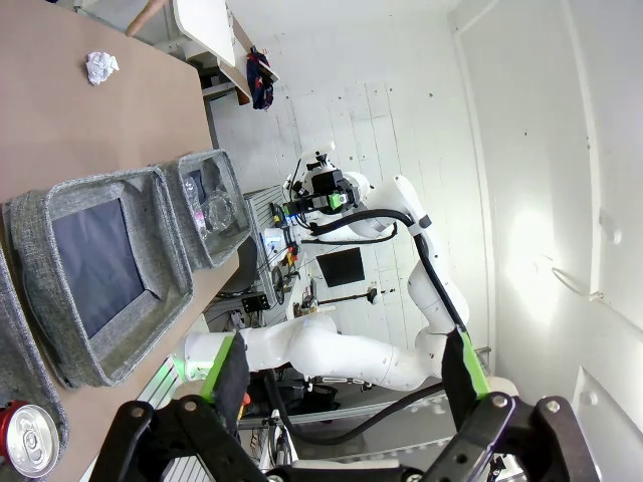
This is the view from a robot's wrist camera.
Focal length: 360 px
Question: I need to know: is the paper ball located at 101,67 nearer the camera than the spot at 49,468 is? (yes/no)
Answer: no

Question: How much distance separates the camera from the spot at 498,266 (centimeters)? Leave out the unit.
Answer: 325.4

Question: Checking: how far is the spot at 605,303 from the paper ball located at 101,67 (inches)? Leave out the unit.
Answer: 95.8

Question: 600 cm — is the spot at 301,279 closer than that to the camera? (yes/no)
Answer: yes

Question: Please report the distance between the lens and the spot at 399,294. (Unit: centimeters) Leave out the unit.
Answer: 361.9

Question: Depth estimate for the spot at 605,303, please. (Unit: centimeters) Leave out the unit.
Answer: 168.3

